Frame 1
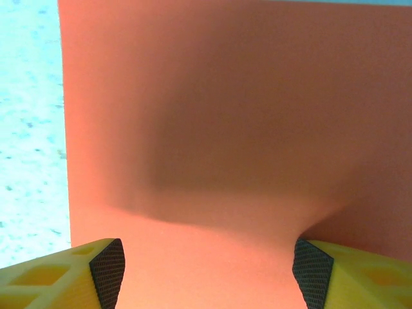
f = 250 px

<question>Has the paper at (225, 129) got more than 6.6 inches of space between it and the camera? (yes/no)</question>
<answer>No</answer>
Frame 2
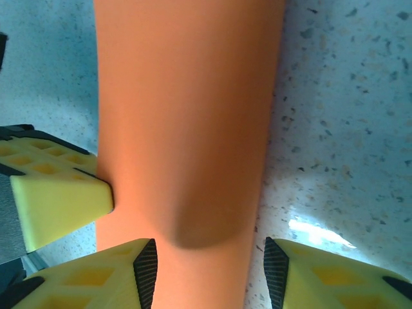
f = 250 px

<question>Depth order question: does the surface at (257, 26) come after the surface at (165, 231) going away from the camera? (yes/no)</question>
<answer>No</answer>
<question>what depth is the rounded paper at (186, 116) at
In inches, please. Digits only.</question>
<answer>3.8</answer>
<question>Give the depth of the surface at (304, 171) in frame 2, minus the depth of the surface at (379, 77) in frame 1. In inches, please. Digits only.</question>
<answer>1.2</answer>
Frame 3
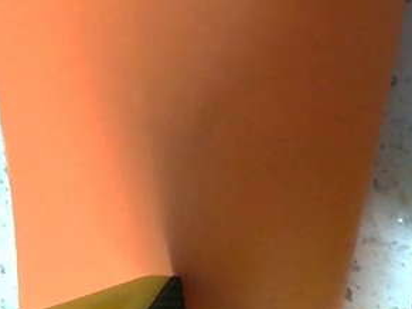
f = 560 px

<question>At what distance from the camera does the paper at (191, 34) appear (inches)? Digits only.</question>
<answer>3.1</answer>
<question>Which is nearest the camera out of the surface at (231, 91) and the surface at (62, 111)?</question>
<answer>surface at (231, 91)</answer>
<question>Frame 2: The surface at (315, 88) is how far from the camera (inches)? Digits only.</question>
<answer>3.6</answer>
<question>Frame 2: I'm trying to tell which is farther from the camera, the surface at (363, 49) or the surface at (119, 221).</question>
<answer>surface at (119, 221)</answer>
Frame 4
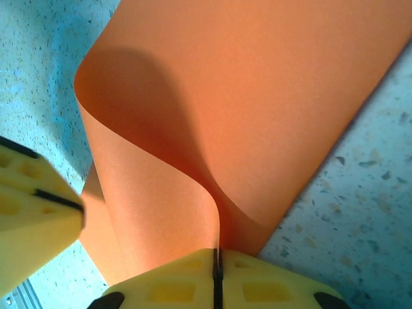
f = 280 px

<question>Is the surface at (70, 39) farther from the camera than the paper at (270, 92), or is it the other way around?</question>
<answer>surface at (70, 39)</answer>
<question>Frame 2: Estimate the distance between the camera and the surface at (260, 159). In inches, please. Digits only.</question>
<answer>4.1</answer>
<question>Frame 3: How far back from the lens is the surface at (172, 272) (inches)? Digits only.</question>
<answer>4.1</answer>
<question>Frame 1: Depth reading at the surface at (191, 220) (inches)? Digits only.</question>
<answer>4.0</answer>
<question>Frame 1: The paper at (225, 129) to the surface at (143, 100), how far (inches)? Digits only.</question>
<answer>1.3</answer>
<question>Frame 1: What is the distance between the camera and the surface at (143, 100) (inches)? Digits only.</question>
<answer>3.7</answer>
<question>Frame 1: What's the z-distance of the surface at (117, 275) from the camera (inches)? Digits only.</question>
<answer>3.4</answer>
